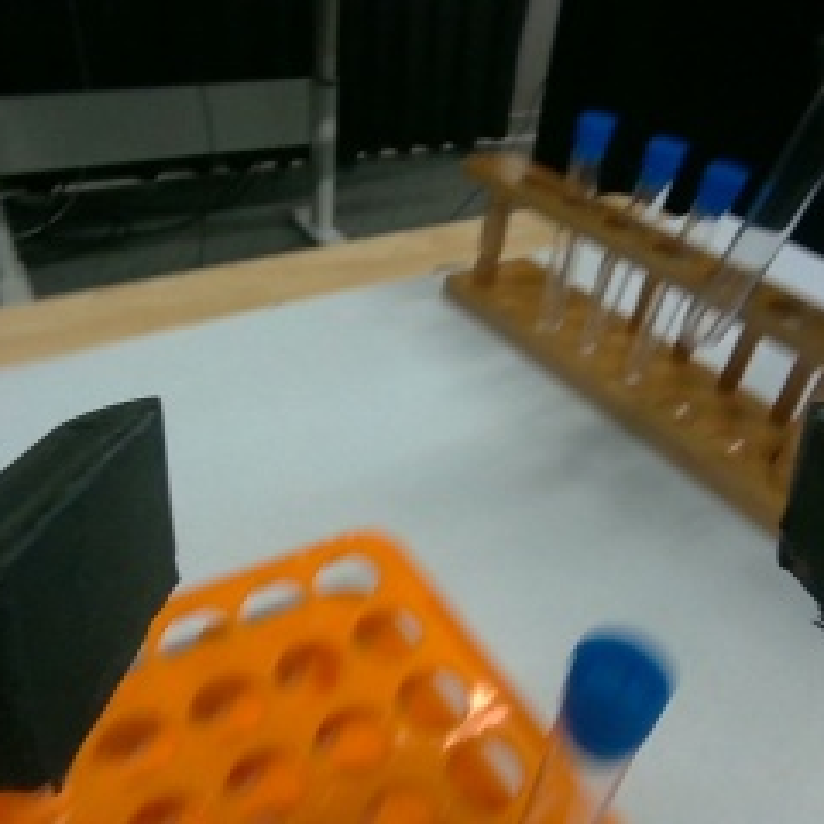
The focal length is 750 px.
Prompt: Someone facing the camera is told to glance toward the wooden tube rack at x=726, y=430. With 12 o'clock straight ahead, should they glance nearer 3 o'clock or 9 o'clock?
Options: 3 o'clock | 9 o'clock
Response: 9 o'clock

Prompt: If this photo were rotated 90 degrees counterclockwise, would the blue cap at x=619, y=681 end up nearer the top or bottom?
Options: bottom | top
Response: top

